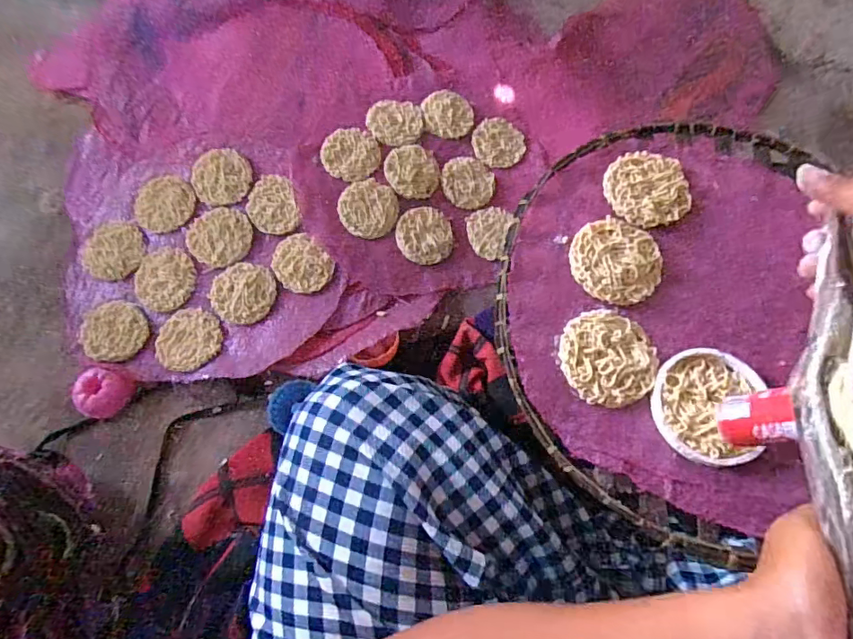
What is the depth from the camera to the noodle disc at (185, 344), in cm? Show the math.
Edges: (155, 340), (224, 340)
Actual span across the line of sight ≈ 8.2 cm
Span in pixels = 224 − 155 = 69 px
Focal length ≈ 510 px
Depth = focal length × actual span ÷ span in pixels = 510 × 8.2 ÷ 69 = 60.6 cm
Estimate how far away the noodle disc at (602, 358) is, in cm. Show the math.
Edges: (557, 358), (658, 358)
Actual span across the line of sight ≈ 7.9 cm
Span in pixels = 658 − 557 = 101 px
Depth = focal length × actual span ÷ span in pixels = 510 × 7.9 ÷ 101 = 39.9 cm
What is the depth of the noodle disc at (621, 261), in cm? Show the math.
Edges: (568, 261), (663, 261)
Actual span across the line of sight ≈ 8.0 cm
Span in pixels = 663 − 568 = 95 px
Depth = focal length × actual span ÷ span in pixels = 510 × 8.0 ÷ 95 = 42.9 cm
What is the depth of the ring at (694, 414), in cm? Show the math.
Edges: (707, 347), (707, 466)
Actual span across the line of sight ≈ 9.0 cm
Span in pixels = 466 − 347 = 119 px
Depth = focal length × actual span ÷ span in pixels = 510 × 9.0 ÷ 119 = 38.6 cm
